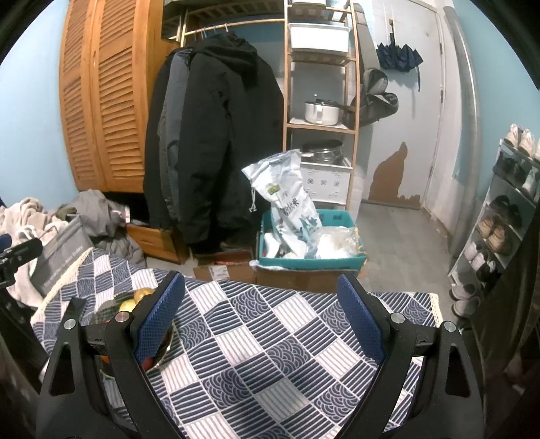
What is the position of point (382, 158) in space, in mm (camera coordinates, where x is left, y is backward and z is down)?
(-972, -1425, -485)

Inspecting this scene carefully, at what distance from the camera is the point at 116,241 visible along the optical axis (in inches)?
34.99

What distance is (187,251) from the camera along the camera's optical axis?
1.066 m

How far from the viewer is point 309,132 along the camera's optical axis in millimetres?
961

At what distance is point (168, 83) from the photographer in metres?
0.568

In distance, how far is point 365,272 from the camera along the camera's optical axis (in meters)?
1.023

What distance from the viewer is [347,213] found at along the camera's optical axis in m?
0.791

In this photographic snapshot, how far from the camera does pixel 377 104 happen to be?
64.6cm

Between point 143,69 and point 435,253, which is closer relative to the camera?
point 143,69

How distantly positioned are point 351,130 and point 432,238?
119.1 cm

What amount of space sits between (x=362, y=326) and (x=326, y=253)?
59.9 centimetres

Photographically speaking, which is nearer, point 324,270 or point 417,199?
point 324,270

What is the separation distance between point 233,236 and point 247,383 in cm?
78.6

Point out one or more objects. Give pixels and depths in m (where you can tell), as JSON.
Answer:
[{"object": "shelf rack", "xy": [320, 128], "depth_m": 0.735}, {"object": "shoe rack", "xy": [506, 202]}, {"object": "bowl", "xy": [114, 304], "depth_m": 0.421}]

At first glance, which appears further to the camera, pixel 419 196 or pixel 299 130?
pixel 419 196

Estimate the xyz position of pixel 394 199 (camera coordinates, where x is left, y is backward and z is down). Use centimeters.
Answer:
(-118.6, -158.2, -16.7)

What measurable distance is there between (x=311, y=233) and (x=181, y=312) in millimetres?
479

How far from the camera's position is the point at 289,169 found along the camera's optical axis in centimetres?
69.6
